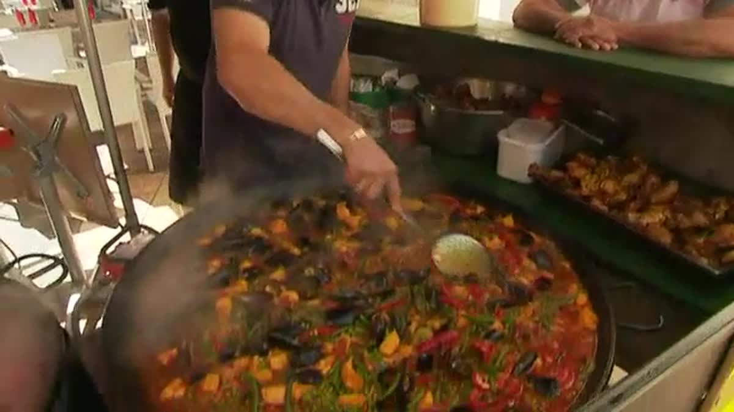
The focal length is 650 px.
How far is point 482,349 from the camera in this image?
1.11 m

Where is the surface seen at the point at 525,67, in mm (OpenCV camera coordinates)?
(440, -386, 1802)

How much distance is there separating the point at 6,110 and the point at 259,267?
0.71 metres

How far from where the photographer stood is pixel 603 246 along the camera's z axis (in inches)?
57.1

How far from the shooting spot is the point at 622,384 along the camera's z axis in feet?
1.97

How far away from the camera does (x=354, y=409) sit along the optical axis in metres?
1.01

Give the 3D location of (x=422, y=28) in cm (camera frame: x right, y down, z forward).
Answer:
(16, -50, 181)

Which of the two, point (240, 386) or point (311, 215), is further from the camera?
point (311, 215)

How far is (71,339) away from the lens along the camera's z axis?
3.20 ft

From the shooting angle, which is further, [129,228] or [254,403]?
[129,228]

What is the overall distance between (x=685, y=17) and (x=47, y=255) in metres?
2.04

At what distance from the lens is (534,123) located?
1.76 meters

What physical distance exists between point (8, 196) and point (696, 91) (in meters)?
1.69

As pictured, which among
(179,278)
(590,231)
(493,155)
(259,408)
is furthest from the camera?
(493,155)

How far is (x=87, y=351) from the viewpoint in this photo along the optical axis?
101 cm

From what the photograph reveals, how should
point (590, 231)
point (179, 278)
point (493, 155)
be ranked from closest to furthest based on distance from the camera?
point (179, 278) → point (590, 231) → point (493, 155)

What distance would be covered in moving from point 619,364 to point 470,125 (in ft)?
2.50

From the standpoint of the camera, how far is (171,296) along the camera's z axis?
4.00 feet

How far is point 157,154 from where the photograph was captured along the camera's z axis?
17.0 feet

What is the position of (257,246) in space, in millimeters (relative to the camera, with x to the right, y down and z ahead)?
(-234, 86, 1386)

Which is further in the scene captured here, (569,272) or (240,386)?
(569,272)

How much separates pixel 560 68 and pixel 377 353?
845 millimetres

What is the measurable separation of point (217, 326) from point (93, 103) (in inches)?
145
